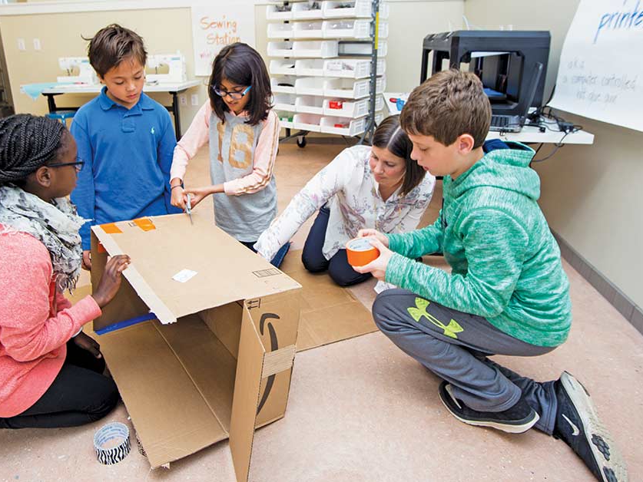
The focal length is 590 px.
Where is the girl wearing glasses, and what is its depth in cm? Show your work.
Position in the image: (233, 148)
Opposite edges: (233, 44), (239, 241)
Size in pixels = √((239 − 233)² + (241 − 44)²) = 197 px
Real size ≈ 80.7 cm
Depth = focal length × real size / size in pixels = 590 × 80.7 / 197 = 241.7 cm
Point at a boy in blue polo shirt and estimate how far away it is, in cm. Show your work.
Position in the image: (120, 138)
Opposite edges: (87, 267), (122, 28)
Size in pixels = √((122 − 87)² + (267 − 28)²) = 242 px
Real size ≈ 93.7 cm
Depth = focal length × real size / size in pixels = 590 × 93.7 / 242 = 228.4 cm
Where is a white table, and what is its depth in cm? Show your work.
Position in the image: (518, 137)
Opposite edges: (384, 100), (592, 142)
Size in pixels = √((592 − 384)² + (142 − 100)²) = 212 px
Real size ≈ 93.3 cm
Depth = focal length × real size / size in pixels = 590 × 93.3 / 212 = 259.7 cm
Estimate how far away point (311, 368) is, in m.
2.081
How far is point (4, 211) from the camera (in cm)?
151.6
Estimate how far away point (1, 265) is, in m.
1.482
